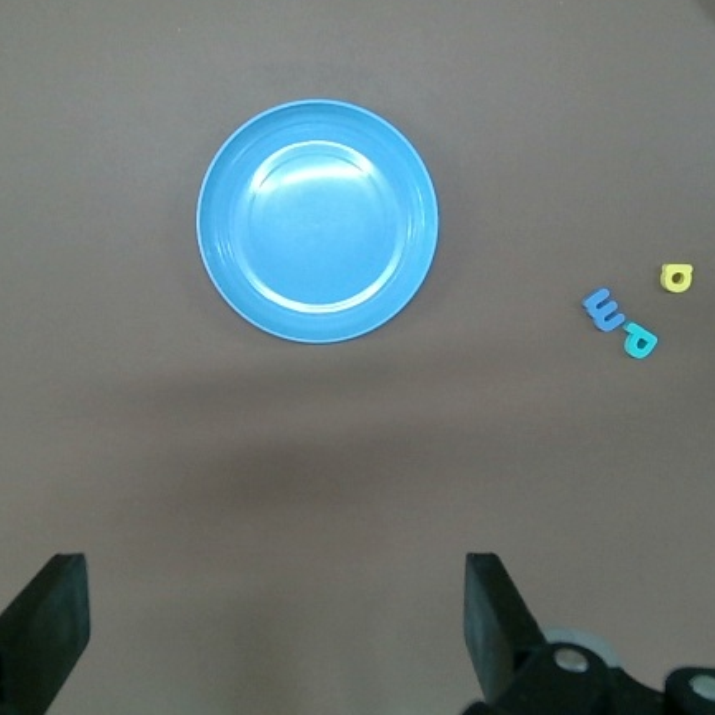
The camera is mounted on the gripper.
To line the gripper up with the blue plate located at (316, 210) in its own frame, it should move 7mm right and 126mm up.
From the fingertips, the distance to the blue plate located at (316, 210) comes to 407mm.
